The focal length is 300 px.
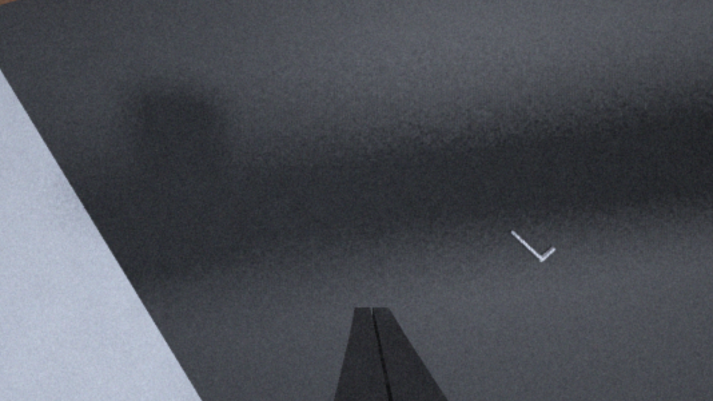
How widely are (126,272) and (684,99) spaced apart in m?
0.378

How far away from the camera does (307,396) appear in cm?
23.5

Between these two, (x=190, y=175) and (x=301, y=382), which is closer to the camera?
(x=190, y=175)

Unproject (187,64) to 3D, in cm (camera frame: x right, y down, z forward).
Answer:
(-10.0, -8.0, 17.5)

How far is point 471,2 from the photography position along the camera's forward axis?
17.6 centimetres

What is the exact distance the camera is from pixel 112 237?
0.197 metres

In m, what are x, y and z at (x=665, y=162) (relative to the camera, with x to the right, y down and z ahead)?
(0.198, -0.024, 0.204)

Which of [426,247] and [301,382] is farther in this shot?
[301,382]

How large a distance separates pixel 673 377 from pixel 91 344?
2.045 ft

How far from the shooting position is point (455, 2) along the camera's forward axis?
0.175 meters

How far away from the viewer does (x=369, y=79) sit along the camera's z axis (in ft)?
0.599

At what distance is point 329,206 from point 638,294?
23.2 cm

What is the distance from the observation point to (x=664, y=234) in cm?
21.6

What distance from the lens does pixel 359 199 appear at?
0.200 metres

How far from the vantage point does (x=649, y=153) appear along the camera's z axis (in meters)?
0.202

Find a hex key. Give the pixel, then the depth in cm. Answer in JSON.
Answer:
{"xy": [530, 249], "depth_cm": 21.1}

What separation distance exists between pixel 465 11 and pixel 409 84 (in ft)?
0.162
